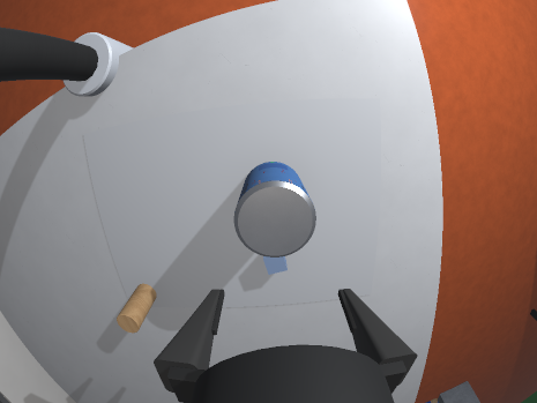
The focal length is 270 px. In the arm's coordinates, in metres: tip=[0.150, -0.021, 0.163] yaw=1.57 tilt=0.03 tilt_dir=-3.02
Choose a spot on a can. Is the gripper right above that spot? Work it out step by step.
Can: at (274, 211)
Going straight down, the gripper lands at: (276, 225)
Error right in the image ≈ -0.003 m
Error up in the image ≈ 0.012 m
Image right, in the arm's axes = (cos(yaw), sin(yaw)) = (cos(1.57), sin(1.57)) = (0.001, 1.000)
Image up, in the arm's axes = (-sin(yaw), cos(yaw)) = (-1.000, 0.001)
Move = error right · image right + error up · image up = -0.003 · (0.001, 1.000) + 0.012 · (-1.000, 0.001) = (-0.012, -0.003) m
New position = tip + move = (0.150, -0.021) + (-0.012, -0.003) = (0.138, -0.024) m
Distance to move = √((-0.012)² + (-0.003)²) = 0.012 m
Lined up (within 0.02 m)? 0.012 < 0.02, so yes
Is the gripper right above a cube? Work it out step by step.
Cube: at (275, 265)
Going straight down, the gripper lands at: (276, 225)
Error right in the image ≈ 0.003 m
Error up in the image ≈ -0.092 m
Image right, in the arm's axes = (cos(yaw), sin(yaw)) = (cos(1.57), sin(1.57)) = (0.001, 1.000)
Image up, in the arm's axes = (-sin(yaw), cos(yaw)) = (-1.000, 0.001)
Move = error right · image right + error up · image up = 0.003 · (0.001, 1.000) + (-0.092) · (-1.000, 0.001) = (0.092, 0.003) m
New position = tip + move = (0.150, -0.021) + (0.092, 0.003) = (0.242, -0.018) m
Distance to move = √(0.092² + 0.003²) = 0.092 m
Lined up (within 0.02 m)? 0.092 ≥ 0.02, so no
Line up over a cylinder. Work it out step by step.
Cylinder: at (136, 308)
Going straight down, the gripper lands at: (276, 225)
Error right in the image ≈ -0.192 m
Error up in the image ≈ -0.156 m
Image right, in the arm's axes = (cos(yaw), sin(yaw)) = (cos(1.57), sin(1.57)) = (0.001, 1.000)
Image up, in the arm's axes = (-sin(yaw), cos(yaw)) = (-1.000, 0.001)
Move = error right · image right + error up · image up = -0.192 · (0.001, 1.000) + (-0.156) · (-1.000, 0.001) = (0.156, -0.192) m
New position = tip + move = (0.150, -0.021) + (0.156, -0.192) = (0.306, -0.213) m
Distance to move = √(0.156² + (-0.192)²) = 0.247 m
Lined up to begin with (within 0.02 m)? 0.247 ≥ 0.02, so no
